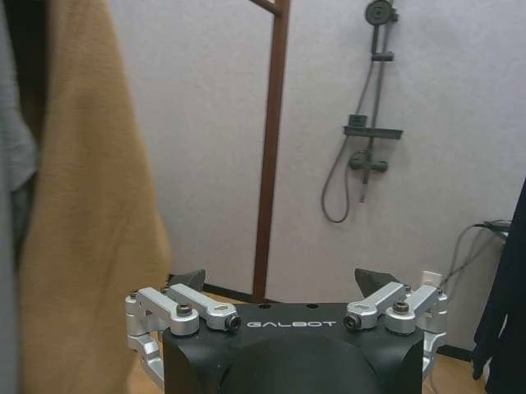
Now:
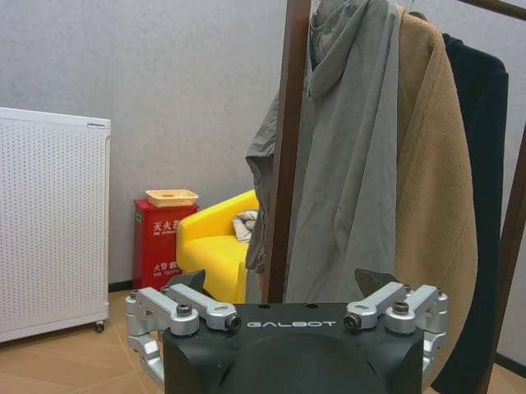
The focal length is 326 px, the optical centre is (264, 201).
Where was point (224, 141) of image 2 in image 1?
hidden
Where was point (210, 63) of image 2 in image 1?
hidden
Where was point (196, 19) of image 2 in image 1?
out of view
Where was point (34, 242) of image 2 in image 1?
out of view
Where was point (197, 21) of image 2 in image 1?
out of view
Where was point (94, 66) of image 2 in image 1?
out of view
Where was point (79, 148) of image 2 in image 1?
out of view
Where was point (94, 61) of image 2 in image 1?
out of view
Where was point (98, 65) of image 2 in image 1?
out of view
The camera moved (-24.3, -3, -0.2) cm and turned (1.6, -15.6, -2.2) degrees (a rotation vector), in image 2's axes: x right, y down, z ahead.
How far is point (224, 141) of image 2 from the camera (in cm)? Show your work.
Same point in image 1: hidden, so can't triangulate
Depth by eye ≈ 218.3 cm
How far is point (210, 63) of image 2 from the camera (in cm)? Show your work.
Same point in image 1: hidden, so can't triangulate
Depth by eye ≈ 202.5 cm
